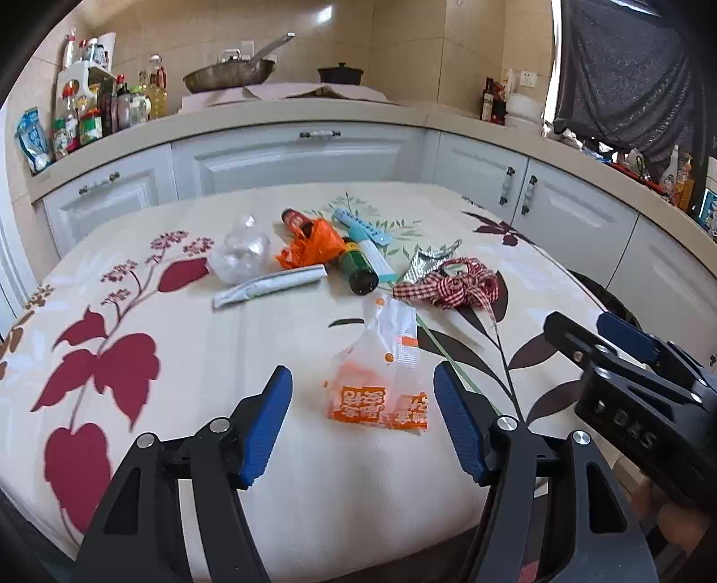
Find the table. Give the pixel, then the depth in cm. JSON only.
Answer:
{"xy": [278, 502], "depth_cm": 9.7}

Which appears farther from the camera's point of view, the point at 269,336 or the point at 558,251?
the point at 558,251

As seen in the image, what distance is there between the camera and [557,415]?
0.137m

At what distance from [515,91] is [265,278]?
4.619 ft

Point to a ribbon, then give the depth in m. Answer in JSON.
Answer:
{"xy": [453, 283], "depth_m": 0.213}

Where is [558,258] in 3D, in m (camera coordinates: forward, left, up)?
(0.604, -0.533, 0.117)

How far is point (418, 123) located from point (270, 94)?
1.606ft

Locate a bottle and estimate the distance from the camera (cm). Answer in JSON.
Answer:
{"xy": [359, 269], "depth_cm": 21.2}

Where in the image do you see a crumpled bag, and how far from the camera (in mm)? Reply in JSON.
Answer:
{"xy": [238, 256], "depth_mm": 210}

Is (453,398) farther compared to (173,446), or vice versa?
(453,398)

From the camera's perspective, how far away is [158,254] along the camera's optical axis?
259 mm

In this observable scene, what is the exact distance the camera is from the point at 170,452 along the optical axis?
62 millimetres

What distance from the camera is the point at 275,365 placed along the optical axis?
161mm

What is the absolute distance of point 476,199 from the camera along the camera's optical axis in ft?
2.540

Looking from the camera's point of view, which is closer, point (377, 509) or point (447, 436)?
point (377, 509)

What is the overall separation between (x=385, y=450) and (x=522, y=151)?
0.770 metres

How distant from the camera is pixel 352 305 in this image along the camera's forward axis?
21.2cm

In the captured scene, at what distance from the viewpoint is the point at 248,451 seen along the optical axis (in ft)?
0.218

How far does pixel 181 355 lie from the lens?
0.156 meters

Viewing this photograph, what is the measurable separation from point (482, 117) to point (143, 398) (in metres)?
1.291

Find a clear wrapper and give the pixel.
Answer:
(381,381)

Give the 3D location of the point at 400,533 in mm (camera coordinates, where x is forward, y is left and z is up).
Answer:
(90, -17, -104)
